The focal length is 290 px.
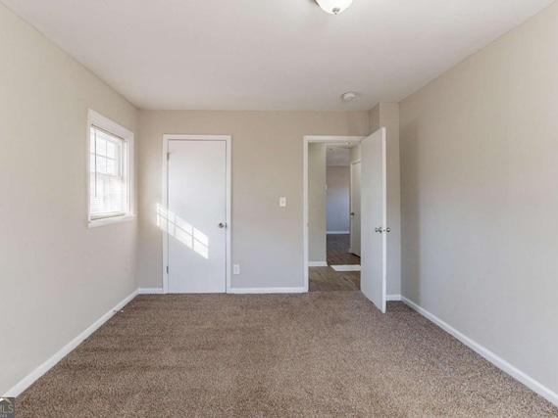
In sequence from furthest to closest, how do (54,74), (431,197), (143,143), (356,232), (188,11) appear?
(356,232), (143,143), (431,197), (54,74), (188,11)

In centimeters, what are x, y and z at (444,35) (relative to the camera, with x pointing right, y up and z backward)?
(117, 123, -210)

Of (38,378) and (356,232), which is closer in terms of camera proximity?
(38,378)

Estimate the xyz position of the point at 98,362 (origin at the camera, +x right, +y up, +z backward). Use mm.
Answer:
(-1341, -1142, -2075)

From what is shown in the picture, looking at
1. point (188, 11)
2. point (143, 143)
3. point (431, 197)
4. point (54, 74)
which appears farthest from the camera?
point (143, 143)

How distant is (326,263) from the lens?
17.9ft

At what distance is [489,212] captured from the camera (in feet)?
7.38

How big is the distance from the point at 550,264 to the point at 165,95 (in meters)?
3.54

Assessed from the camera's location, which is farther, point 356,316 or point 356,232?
point 356,232

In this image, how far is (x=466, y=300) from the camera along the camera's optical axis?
8.18 ft

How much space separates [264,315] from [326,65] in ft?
8.10

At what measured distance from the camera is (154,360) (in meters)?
2.11

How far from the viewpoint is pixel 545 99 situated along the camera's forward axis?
1.84 m

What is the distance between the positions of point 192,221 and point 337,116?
2327mm

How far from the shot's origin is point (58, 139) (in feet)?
6.88

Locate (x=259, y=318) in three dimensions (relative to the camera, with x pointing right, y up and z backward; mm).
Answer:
(-206, -1119, -2927)

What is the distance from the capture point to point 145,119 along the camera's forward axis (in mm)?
3585

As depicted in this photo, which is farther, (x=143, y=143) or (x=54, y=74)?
(x=143, y=143)

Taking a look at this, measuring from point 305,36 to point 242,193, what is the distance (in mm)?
2041

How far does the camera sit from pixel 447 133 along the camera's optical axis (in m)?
2.69

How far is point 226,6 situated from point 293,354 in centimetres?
245

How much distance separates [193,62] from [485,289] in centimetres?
295

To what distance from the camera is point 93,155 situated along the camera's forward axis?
2.69m
